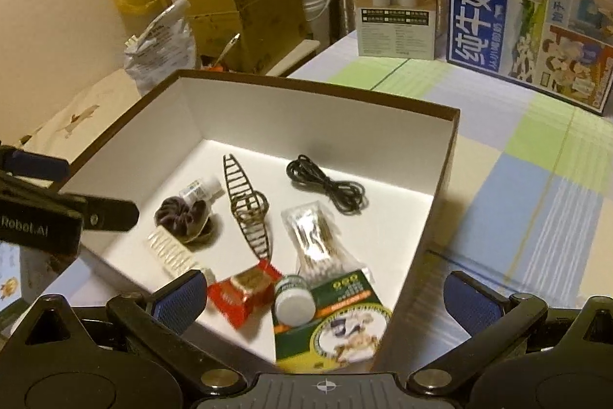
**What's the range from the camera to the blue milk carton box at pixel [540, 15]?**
The depth is 16.2 inches.

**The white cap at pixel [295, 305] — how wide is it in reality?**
Something like 1.3 inches.

